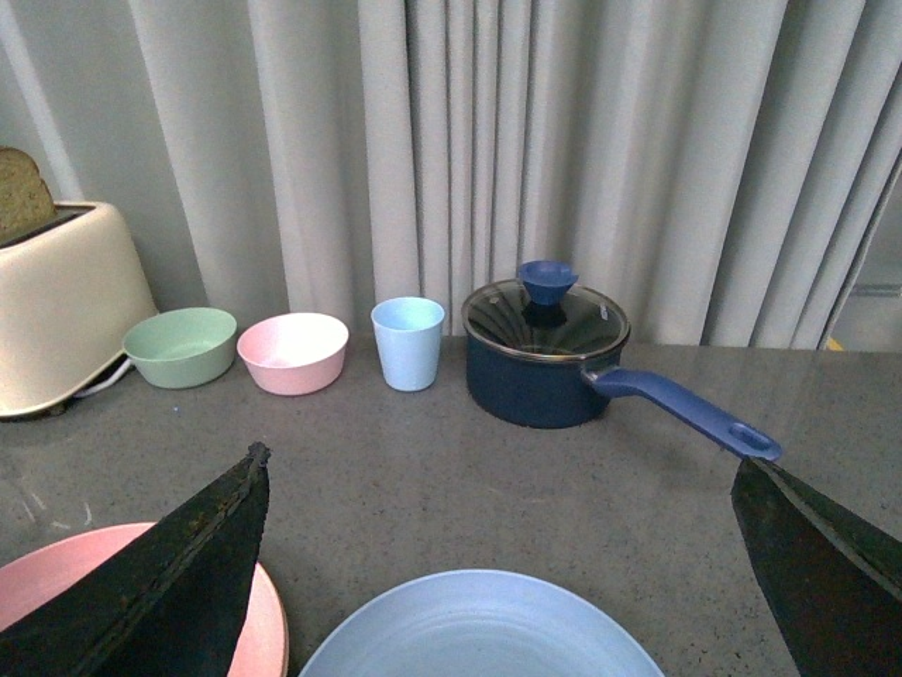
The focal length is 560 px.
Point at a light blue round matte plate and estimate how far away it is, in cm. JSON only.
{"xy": [468, 621], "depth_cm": 36.0}
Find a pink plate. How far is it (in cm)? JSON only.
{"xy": [33, 578], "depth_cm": 37.0}
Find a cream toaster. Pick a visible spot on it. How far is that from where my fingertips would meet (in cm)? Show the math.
Where the fingertips would meet: pixel (495, 471), depth: about 10.0 cm
Cream toaster: pixel (73, 282), depth: about 56.7 cm
Ahead = object depth - fingertip depth = 56.7 - 10.0 = 46.7 cm
Right of the fingertips: about -39.3 cm
Down from the fingertips: about -8.6 cm
Straight-line distance = sqrt(ahead^2 + right^2 + down^2) = sqrt(46.7^2 + (-39.3)^2 + (-8.6)^2) = 61.6 cm
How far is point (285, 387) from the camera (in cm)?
58.5
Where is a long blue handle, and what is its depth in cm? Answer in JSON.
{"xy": [709, 419], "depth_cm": 42.1}
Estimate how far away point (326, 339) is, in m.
0.656
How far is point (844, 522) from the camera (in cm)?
7.8
